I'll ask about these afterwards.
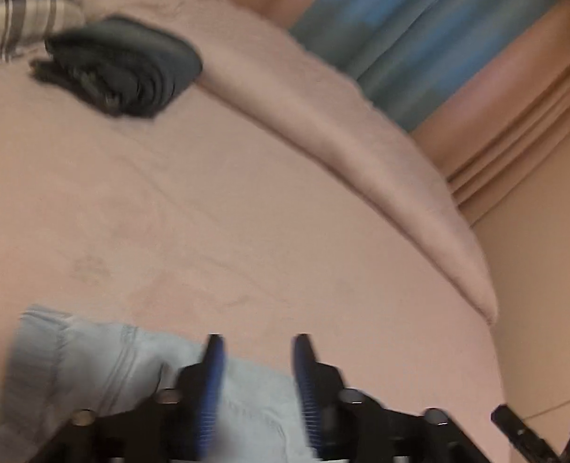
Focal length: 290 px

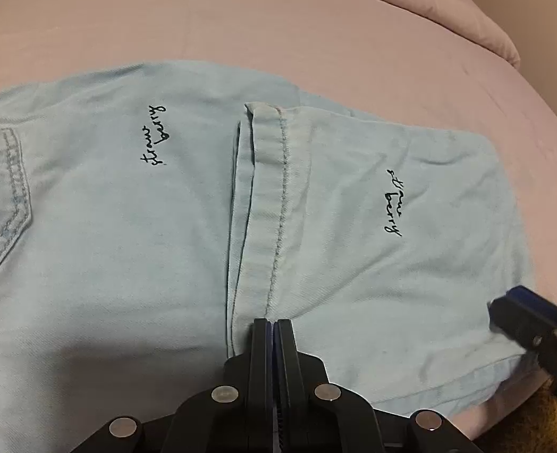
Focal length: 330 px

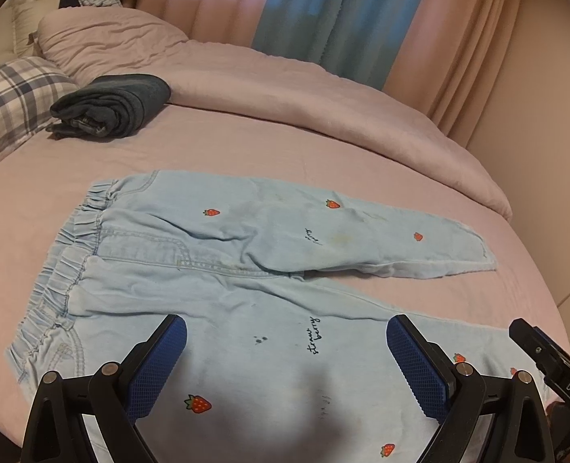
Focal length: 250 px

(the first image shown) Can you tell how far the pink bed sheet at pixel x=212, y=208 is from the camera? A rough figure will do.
about 309 mm

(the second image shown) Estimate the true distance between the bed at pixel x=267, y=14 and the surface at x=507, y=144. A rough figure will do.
about 303 mm

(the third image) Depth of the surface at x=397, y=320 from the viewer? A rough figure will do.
about 100 mm

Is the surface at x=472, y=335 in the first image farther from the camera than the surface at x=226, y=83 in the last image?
yes

